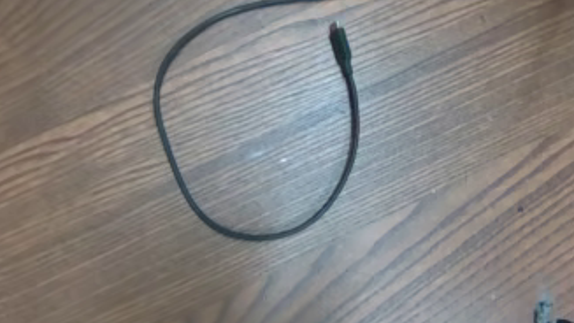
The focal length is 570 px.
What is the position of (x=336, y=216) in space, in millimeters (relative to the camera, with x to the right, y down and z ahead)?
(34, 39, 411)

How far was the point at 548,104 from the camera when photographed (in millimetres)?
428

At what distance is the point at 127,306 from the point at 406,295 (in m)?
0.195

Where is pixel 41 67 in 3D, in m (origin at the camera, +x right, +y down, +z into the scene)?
(-0.182, -0.070, 0.412)

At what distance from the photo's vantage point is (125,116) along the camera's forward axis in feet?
1.348

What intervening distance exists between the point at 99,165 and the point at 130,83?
6.4cm

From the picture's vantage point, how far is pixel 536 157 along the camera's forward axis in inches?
16.65

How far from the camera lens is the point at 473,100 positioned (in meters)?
0.425

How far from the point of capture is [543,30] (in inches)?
17.07

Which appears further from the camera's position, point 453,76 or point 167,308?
point 453,76

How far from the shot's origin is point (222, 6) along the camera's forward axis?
0.423 metres

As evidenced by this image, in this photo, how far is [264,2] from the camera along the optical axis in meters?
0.424

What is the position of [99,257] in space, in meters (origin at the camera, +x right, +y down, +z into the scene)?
(-0.133, 0.067, 0.400)

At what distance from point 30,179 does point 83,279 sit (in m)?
0.081

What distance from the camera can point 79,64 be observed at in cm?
41.3

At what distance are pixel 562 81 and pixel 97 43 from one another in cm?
34.7

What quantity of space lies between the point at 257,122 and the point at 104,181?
118 millimetres

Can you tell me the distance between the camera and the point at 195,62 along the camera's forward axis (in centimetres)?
41.8

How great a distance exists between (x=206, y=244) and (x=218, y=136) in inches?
3.07
